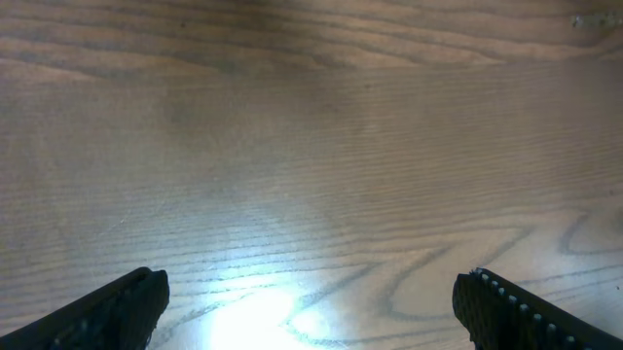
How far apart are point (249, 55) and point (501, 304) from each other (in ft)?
0.79

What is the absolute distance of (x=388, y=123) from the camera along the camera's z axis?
0.960 ft

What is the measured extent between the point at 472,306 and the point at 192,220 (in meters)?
0.21

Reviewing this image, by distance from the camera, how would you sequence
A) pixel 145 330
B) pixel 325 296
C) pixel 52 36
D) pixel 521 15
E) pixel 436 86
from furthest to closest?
pixel 521 15 > pixel 436 86 > pixel 325 296 > pixel 52 36 > pixel 145 330

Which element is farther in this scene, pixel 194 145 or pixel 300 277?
pixel 300 277

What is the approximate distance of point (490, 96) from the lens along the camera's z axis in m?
0.32

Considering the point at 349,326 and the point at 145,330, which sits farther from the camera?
the point at 349,326

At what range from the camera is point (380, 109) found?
0.29 metres

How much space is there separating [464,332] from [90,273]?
34.8cm

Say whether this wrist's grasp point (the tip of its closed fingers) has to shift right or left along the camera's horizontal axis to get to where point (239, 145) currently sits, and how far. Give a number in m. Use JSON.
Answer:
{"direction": "left", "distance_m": 0.059}

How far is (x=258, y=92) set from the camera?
258mm

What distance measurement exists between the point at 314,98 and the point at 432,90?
0.392 ft

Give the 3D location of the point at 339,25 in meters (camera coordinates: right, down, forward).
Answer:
(0.022, -0.131, 0.275)

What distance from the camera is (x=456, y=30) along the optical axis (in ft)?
1.01

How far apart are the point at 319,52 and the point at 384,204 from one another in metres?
0.15

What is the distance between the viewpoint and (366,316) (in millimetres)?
294

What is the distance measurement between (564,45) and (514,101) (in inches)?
3.82

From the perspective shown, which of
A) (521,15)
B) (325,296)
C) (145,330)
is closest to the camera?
(145,330)

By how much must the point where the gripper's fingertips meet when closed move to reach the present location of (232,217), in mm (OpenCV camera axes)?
(-65, 0, 161)

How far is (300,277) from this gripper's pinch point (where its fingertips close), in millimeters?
188

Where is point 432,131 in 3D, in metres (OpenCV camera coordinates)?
(0.115, -0.043, 0.306)

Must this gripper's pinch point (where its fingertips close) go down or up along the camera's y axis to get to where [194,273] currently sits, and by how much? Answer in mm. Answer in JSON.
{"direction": "down", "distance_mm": 44}

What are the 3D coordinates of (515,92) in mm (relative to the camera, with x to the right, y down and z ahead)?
(215, -88, 334)

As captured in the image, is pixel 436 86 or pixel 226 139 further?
pixel 436 86

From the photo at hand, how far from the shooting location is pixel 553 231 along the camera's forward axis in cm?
35.6

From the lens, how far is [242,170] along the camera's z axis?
0.26 meters

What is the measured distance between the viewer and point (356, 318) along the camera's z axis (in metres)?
0.29
